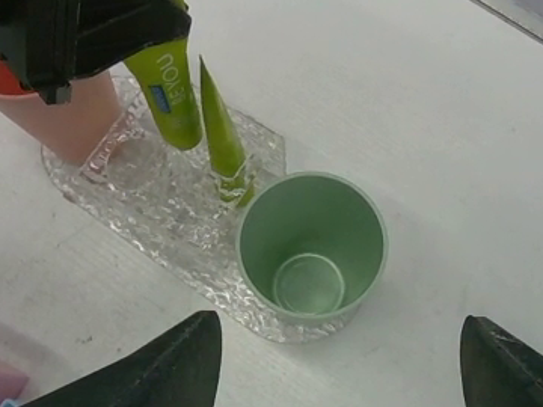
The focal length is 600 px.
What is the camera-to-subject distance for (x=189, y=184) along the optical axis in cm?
49.3

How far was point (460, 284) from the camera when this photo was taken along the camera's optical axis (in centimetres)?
45.9

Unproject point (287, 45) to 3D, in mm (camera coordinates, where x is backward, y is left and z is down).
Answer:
(-535, -15, -137)

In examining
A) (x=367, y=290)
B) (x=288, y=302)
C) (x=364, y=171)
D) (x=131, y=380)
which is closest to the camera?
(x=131, y=380)

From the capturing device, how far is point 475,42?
53.1cm

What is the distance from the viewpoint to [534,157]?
19.41 inches

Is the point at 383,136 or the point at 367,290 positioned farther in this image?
the point at 383,136

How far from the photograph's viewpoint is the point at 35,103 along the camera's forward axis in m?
0.38

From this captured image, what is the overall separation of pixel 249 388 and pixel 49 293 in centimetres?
16.9

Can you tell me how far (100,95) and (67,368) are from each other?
0.654 feet

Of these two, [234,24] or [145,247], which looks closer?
[145,247]

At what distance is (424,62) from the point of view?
0.53 meters

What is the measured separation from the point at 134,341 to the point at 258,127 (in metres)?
0.19

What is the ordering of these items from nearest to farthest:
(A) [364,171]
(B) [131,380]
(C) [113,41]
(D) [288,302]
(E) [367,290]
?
(B) [131,380] < (C) [113,41] < (E) [367,290] < (D) [288,302] < (A) [364,171]

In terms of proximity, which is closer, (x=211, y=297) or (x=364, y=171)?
(x=211, y=297)

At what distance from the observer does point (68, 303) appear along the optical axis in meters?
0.47

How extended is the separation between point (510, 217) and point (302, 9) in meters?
0.26

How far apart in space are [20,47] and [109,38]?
57 millimetres

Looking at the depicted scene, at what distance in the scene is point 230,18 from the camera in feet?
1.79

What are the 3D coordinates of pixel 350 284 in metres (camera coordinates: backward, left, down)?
(-0.435, -0.059, 0.060)

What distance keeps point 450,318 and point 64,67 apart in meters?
0.33

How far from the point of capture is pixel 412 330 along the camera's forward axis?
449 mm

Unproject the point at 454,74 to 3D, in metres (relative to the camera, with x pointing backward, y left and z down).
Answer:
(-0.521, -0.163, -0.115)
